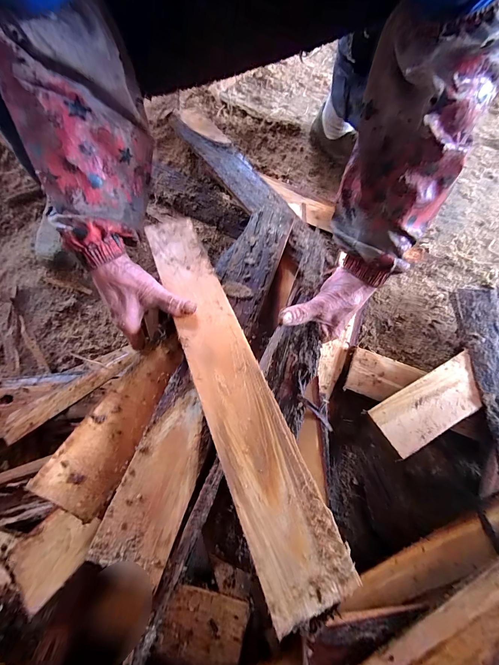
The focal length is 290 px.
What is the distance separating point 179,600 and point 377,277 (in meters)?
0.429

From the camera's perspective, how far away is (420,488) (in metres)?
0.408

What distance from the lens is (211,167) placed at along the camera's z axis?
23.17 inches

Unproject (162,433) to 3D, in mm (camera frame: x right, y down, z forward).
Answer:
(-96, 110, 318)

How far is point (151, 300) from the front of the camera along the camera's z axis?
34.8 cm

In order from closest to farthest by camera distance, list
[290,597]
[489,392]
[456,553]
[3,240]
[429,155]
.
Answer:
[290,597]
[429,155]
[456,553]
[489,392]
[3,240]

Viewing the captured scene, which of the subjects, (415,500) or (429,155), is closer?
(429,155)

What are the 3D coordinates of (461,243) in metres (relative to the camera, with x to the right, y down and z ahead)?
(0.416, -0.175, 0.570)

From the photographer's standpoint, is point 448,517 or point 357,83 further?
point 357,83

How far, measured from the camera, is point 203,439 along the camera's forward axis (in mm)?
319

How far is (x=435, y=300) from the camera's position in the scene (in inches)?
20.56

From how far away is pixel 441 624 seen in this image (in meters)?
0.300

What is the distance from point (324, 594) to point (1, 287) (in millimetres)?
689

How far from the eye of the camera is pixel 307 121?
2.276 ft

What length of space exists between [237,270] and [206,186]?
29.4 centimetres

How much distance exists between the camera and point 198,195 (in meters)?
0.602

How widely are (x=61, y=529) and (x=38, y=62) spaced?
44.4 cm

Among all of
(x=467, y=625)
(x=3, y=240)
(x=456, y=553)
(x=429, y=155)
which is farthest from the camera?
(x=3, y=240)

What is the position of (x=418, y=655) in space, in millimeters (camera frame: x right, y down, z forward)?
(166, 316, 284)

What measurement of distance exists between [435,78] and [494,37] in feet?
0.139

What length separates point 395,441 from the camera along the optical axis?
15.19 inches

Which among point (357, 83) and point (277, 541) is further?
point (357, 83)

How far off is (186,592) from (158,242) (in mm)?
445
